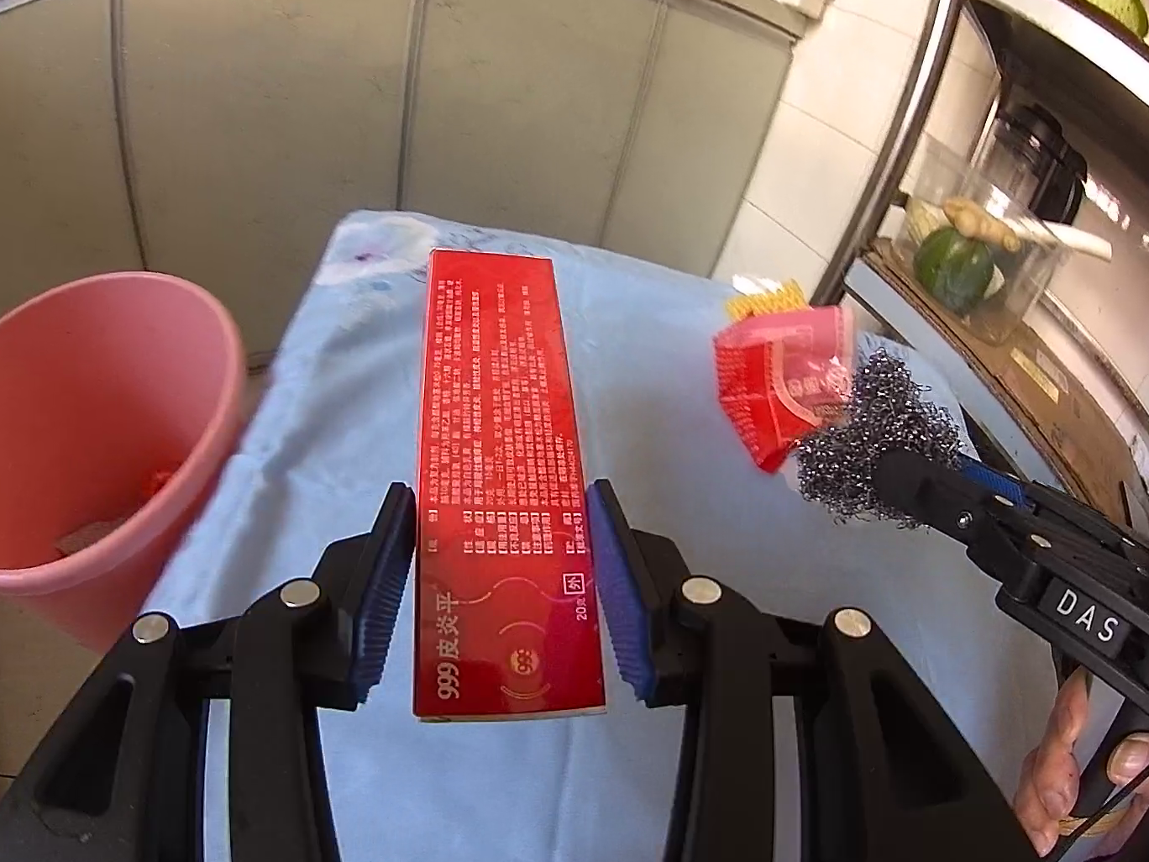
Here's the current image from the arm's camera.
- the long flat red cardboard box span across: 4.0 cm
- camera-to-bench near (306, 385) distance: 23.7 cm
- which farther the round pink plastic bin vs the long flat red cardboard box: the round pink plastic bin
